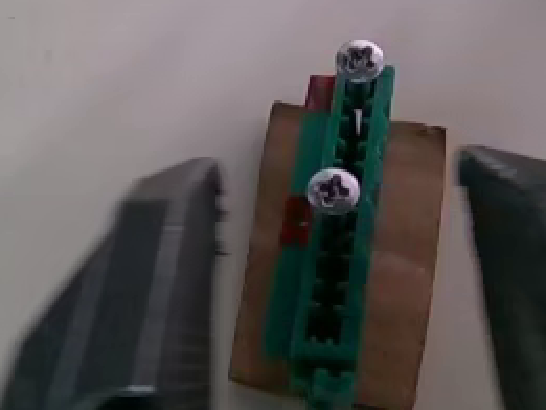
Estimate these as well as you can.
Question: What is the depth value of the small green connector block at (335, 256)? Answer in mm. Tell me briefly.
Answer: Measured from the camera, the small green connector block at (335, 256) is 104 mm away.

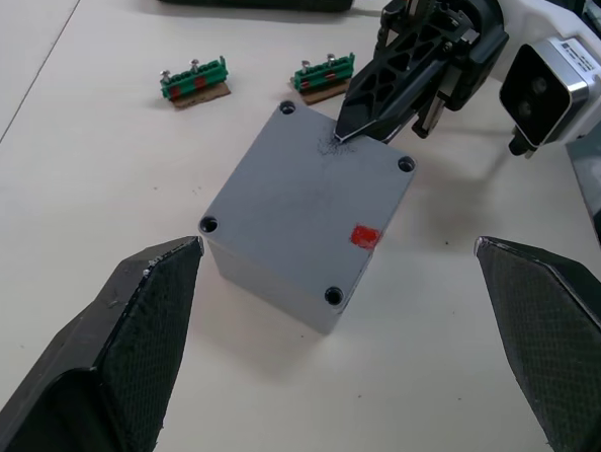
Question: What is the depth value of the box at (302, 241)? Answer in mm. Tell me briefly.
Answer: Measured from the camera, the box at (302, 241) is 166 mm away.

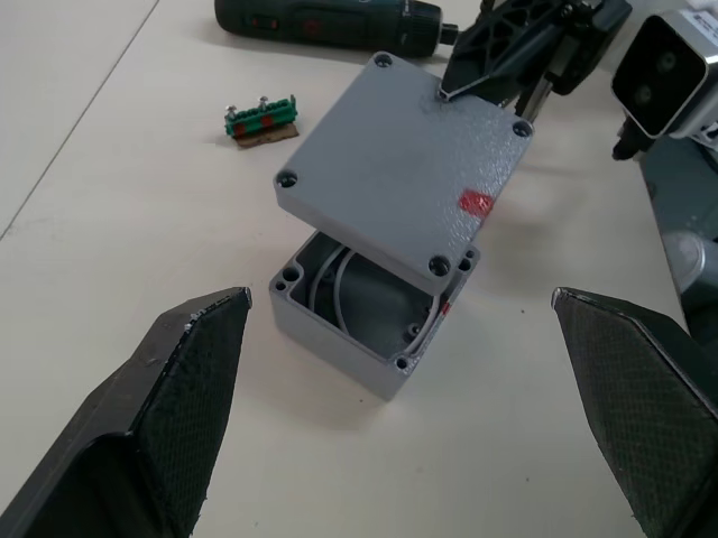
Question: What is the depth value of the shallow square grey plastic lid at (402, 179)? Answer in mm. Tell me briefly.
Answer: Measured from the camera, the shallow square grey plastic lid at (402, 179) is 157 mm away.

